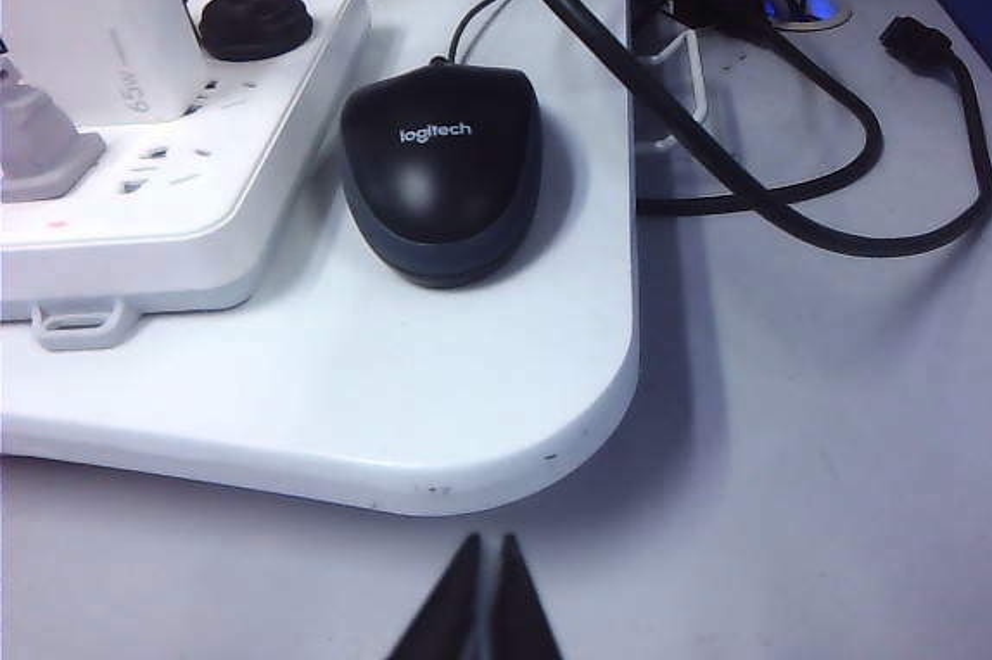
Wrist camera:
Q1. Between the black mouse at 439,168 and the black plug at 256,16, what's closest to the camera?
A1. the black mouse

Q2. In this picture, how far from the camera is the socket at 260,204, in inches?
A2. 8.5 inches

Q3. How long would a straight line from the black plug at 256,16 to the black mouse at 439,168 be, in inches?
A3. 4.3 inches

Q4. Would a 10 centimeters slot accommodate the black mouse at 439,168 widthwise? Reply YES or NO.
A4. YES

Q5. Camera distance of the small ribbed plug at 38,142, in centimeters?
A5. 20.8 centimeters

